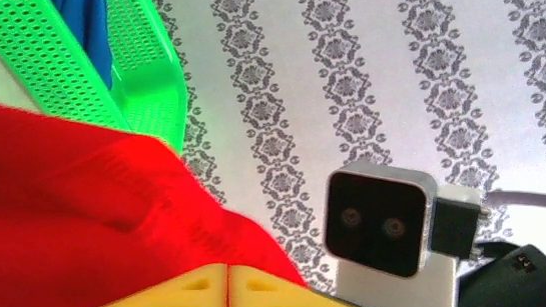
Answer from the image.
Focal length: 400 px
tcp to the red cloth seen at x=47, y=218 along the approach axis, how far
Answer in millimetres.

approx. 33 mm

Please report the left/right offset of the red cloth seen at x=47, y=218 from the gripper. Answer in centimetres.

5.8 cm left

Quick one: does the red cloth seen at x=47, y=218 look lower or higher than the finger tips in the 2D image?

higher

